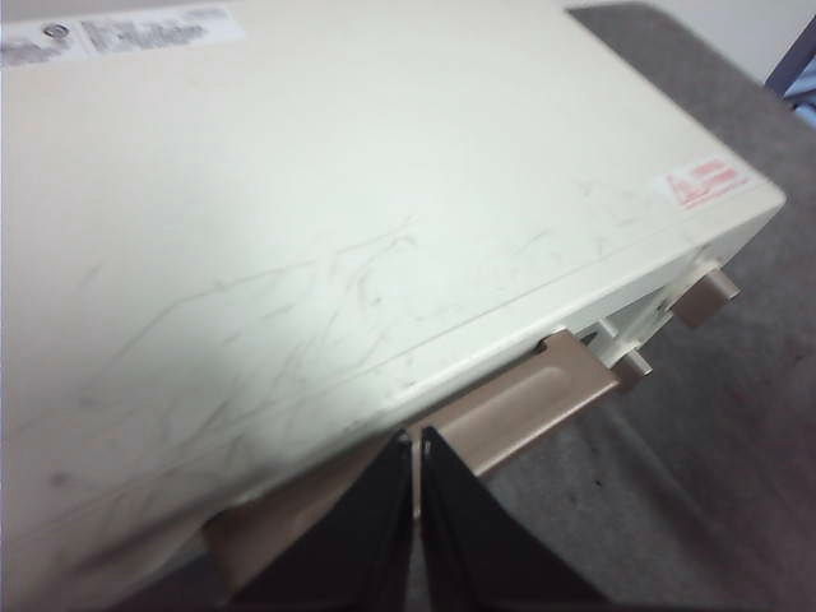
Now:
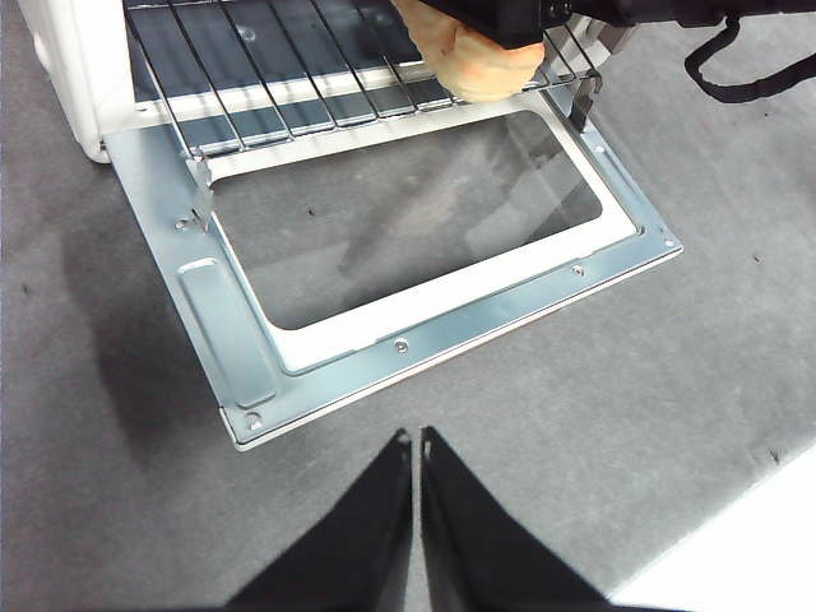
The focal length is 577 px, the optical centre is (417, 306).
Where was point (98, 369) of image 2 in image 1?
out of view
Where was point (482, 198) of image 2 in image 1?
hidden
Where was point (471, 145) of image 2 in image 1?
hidden
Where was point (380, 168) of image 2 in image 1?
hidden
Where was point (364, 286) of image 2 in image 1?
out of view
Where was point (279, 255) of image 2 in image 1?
out of view
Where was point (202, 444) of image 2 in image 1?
out of view
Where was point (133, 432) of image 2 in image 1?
out of view
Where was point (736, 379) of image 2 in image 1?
out of view
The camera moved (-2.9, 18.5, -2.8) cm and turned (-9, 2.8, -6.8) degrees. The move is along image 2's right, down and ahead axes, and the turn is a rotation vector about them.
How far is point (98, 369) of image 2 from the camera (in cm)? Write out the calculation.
Match in image 1: out of view, so can't triangulate
Estimated depth ≈ 26.3 cm
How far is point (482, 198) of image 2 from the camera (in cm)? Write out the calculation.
Match in image 1: hidden, so can't triangulate
Estimated depth ≈ 38.6 cm
